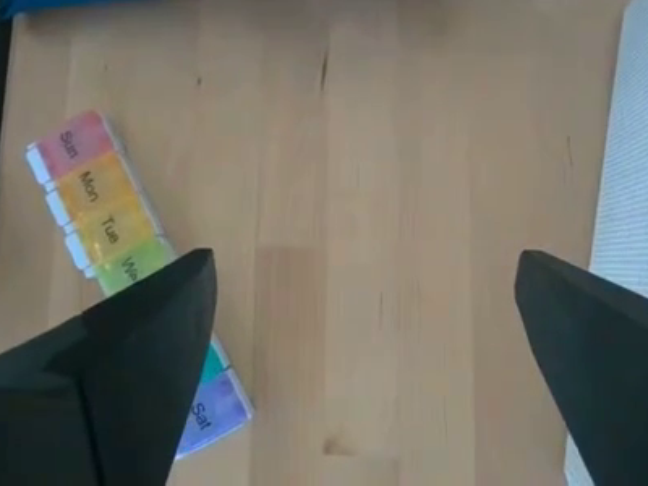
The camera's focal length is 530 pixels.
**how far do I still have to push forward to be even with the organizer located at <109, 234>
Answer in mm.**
205

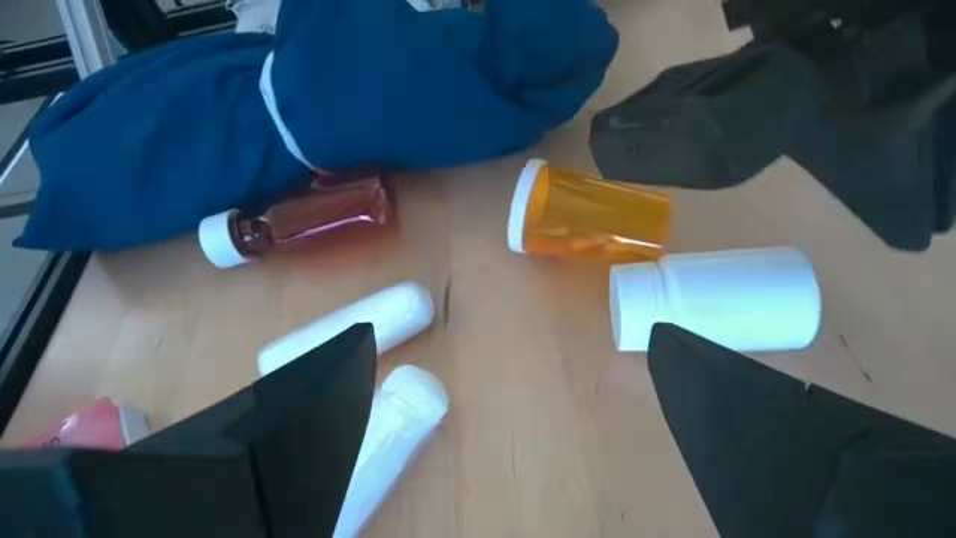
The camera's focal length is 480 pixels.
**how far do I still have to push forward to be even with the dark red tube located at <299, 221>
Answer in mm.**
154

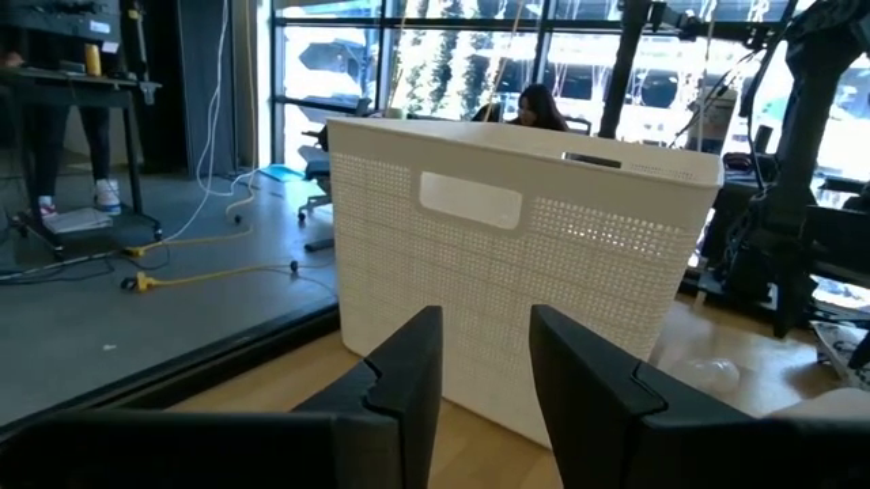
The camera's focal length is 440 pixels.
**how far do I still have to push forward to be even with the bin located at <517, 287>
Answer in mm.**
160

